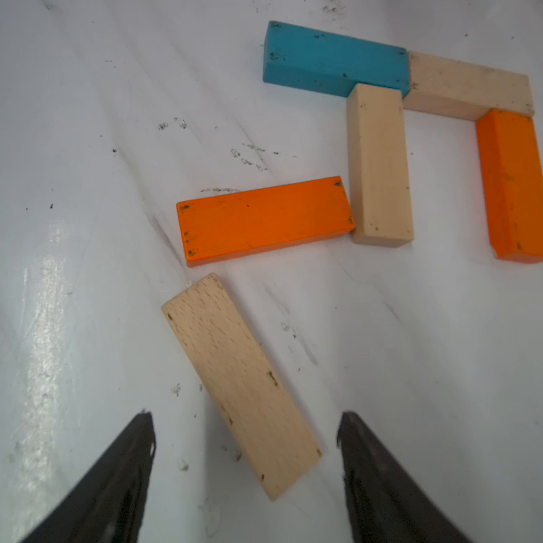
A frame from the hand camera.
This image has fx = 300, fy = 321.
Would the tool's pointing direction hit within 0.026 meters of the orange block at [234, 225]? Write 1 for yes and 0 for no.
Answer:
0
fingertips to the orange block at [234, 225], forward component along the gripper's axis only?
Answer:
0.078 meters
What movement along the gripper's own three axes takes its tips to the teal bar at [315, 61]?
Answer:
Right 0.041 meters; up 0.106 meters; forward 0.146 meters
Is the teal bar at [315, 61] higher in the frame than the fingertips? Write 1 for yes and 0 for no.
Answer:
1
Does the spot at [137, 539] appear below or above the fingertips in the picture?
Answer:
Below
